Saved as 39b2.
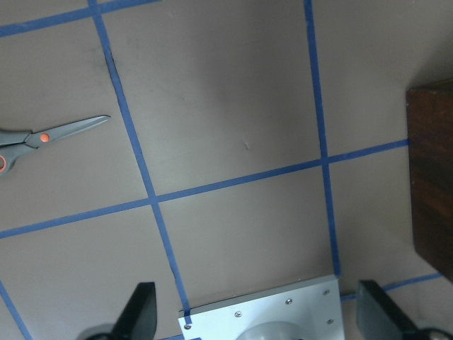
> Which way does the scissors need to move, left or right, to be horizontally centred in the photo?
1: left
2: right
2
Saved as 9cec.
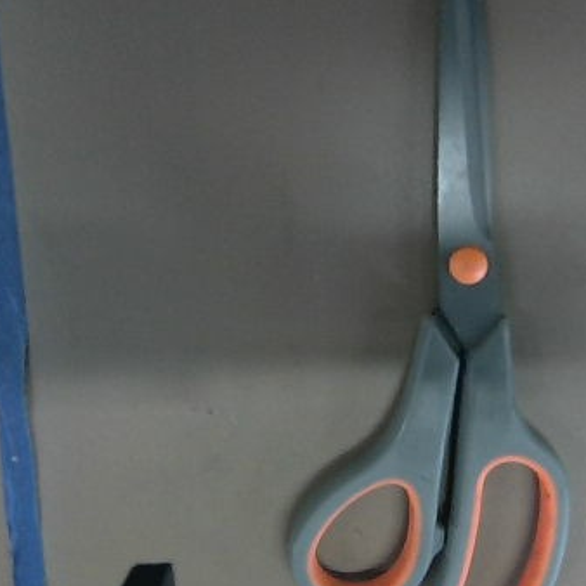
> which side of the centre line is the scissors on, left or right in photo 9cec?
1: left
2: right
2
